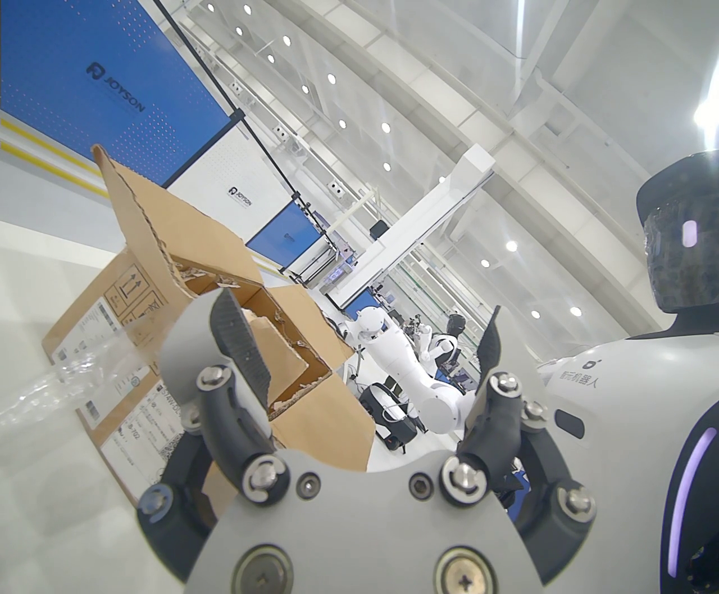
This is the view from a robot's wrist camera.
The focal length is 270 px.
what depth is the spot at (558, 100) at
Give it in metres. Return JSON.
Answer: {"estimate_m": 3.714}
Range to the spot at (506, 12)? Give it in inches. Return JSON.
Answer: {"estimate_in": 132.0}
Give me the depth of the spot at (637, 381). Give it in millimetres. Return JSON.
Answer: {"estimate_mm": 271}
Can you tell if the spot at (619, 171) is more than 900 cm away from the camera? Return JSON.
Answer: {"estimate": false}
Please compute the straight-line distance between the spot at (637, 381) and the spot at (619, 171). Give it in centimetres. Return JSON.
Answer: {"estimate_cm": 548.6}
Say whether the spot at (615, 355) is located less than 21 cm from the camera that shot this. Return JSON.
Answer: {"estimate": false}
